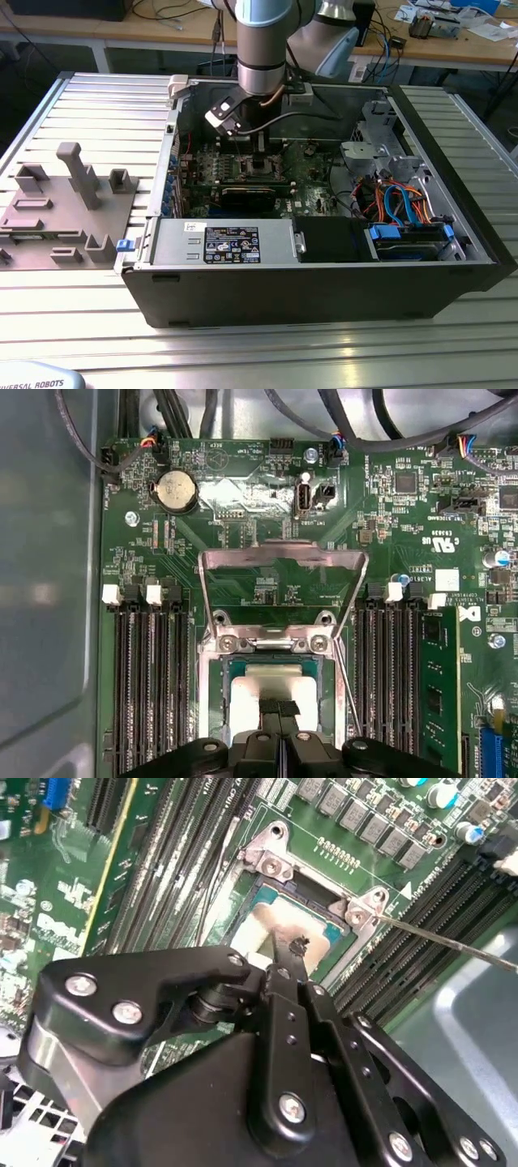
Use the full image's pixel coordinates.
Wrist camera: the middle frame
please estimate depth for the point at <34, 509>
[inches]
4.7 inches, roughly.

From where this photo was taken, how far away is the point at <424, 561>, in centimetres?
Estimated at 17.2 centimetres.

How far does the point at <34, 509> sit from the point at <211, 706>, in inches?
Roughly 4.6 inches.

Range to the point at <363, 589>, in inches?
Somewhere near 6.6 inches.

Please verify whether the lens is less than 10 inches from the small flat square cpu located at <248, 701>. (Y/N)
Y

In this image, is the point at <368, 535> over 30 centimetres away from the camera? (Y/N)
N

